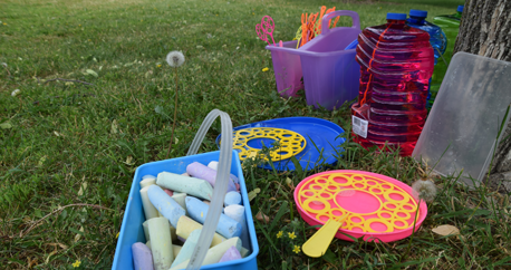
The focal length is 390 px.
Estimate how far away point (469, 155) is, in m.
0.733
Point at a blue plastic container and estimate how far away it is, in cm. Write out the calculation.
Pixel: (433, 36)
Endpoints: (422, 10), (430, 106)
Span in pixels = √((430 − 422)² + (106 − 10)²) = 96 px
Physical span ≈ 23.4 cm
Distance = focal length × physical span ÷ span in pixels = 390 × 23.4 ÷ 96 = 95.1 cm
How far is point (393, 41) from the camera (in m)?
0.811
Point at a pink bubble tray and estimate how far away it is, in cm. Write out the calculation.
Pixel: (359, 204)
Endpoints: (295, 192), (425, 217)
Span in pixels = √((425 − 295)² + (217 − 192)²) = 132 px
Physical span ≈ 23.5 cm
Distance = focal length × physical span ÷ span in pixels = 390 × 23.5 ÷ 132 = 69.4 cm
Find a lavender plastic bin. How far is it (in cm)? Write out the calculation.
Pixel: (326, 64)
Endpoints: (314, 105), (341, 10)
Span in pixels = √((341 − 314)² + (105 − 10)²) = 99 px
Physical span ≈ 25.6 cm
Distance = focal length × physical span ÷ span in pixels = 390 × 25.6 ÷ 99 = 100.8 cm
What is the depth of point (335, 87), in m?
1.022
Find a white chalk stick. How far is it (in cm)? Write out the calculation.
Pixel: (185, 185)
Endpoints: (157, 177), (212, 192)
Span in pixels = √((212 − 157)² + (192 − 177)²) = 57 px
Physical span ≈ 9.5 cm
Distance = focal length × physical span ÷ span in pixels = 390 × 9.5 ÷ 57 = 65.0 cm
